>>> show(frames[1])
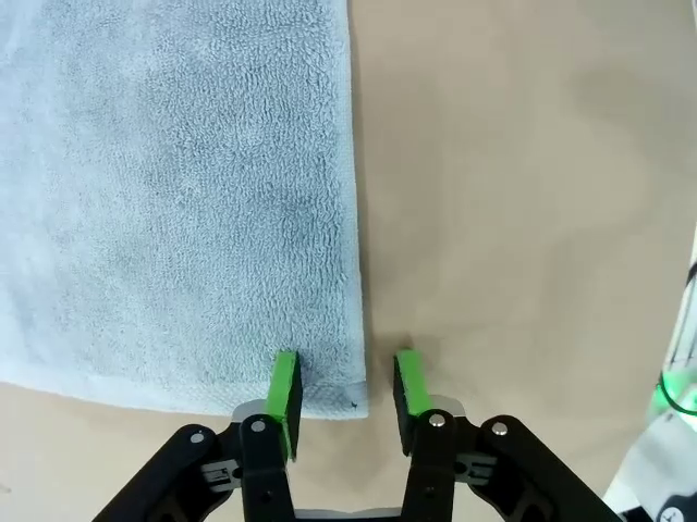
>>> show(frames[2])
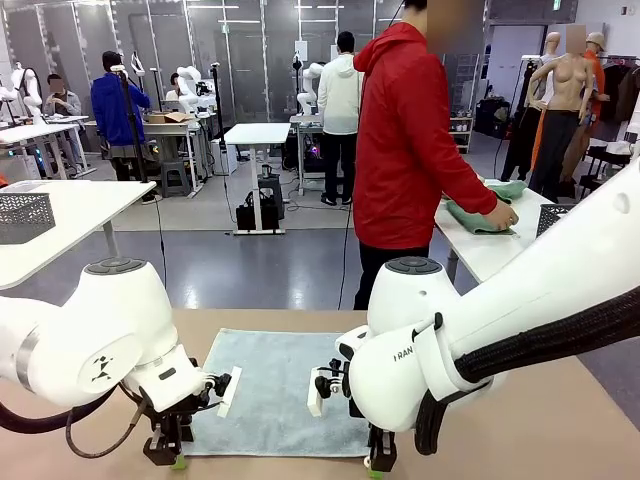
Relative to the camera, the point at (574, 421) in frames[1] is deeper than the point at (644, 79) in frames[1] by 5.1cm.
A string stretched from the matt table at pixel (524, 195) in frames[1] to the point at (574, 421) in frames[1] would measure 11.7cm.
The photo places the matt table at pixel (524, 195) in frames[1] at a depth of 13.1cm.
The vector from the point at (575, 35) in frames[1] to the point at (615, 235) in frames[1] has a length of 8.0cm.
